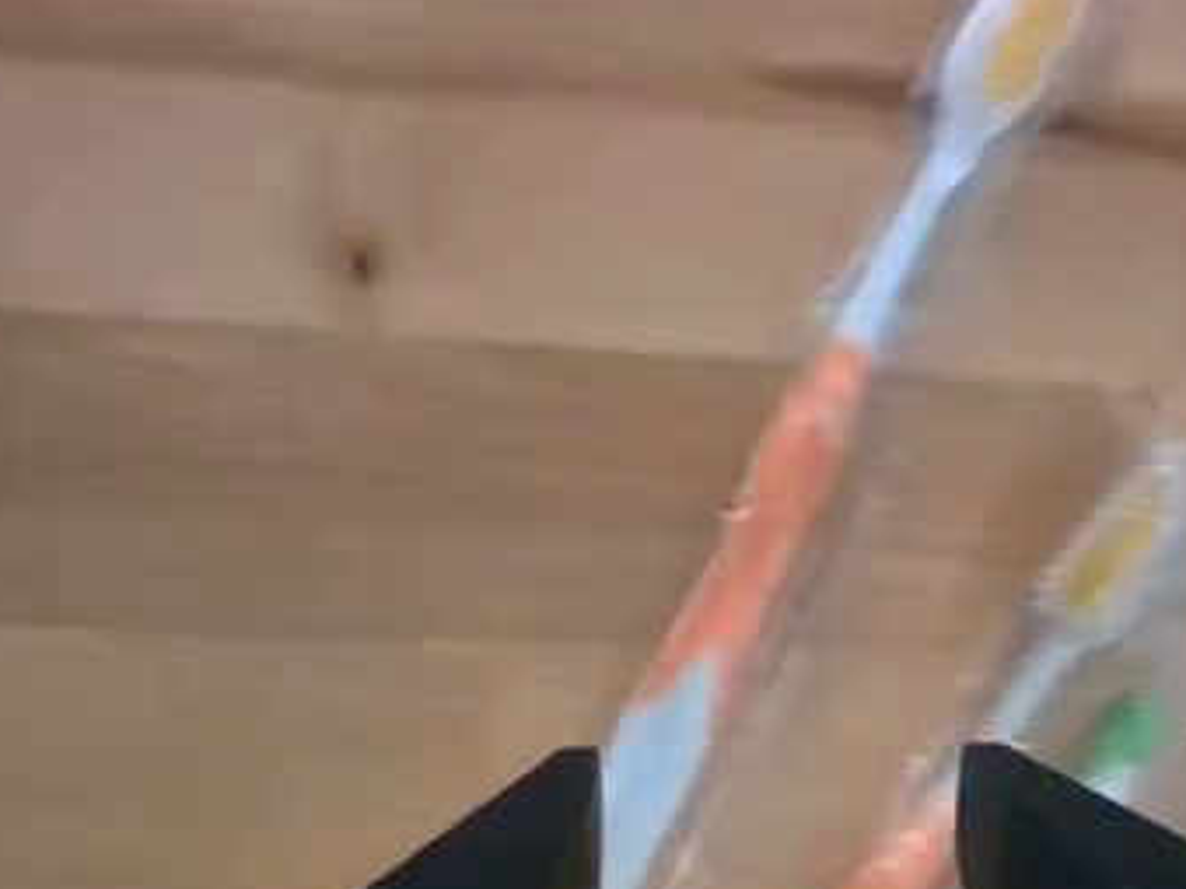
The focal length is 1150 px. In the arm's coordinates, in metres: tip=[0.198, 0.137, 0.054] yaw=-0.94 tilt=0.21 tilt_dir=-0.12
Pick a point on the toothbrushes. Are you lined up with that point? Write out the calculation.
Toothbrushes: at (788, 516)
Where the gripper would land: (698, 642)
Gap right in the image ≈ 0.014 m
Gap up in the image ≈ 0.019 m
Image right, in the arm's axes = (cos(yaw), sin(yaw)) = (cos(-0.94), sin(-0.94)) = (0.590, -0.808)
Image up, in the arm's axes = (-sin(yaw), cos(yaw)) = (0.808, 0.590)
Move = gap right × image right + gap up × image up = 0.014 × (0.590, -0.808) + 0.019 × (0.808, 0.590) = (0.024, 0.000) m
New position = tip + move = (0.198, 0.137) + (0.024, 0.000) = (0.222, 0.137) m
Distance to move = √(0.024² + 0.000²) = 0.024 m
Lined up (within 0.02 m)? 0.024 ≥ 0.02, so no
